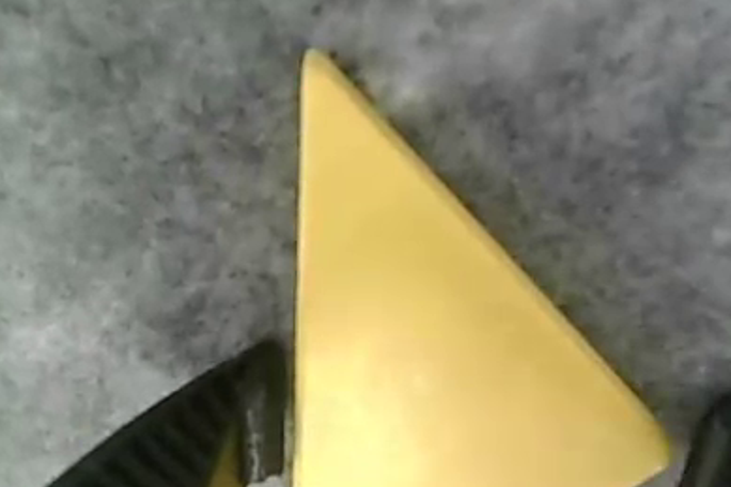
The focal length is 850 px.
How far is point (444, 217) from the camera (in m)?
0.100
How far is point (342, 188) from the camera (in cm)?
9.9
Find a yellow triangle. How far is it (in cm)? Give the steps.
Location: (463, 424)
Opposite edges: (297, 370), (614, 377)
Span in the image = sqrt((614 - 297)^2 + (377 - 370)^2) = 317 px
True span: about 3.9 cm
Distance from the camera = focal length * true span / span in the image = 850 * 3.9 / 317 = 10.5 cm
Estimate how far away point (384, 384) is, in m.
0.108
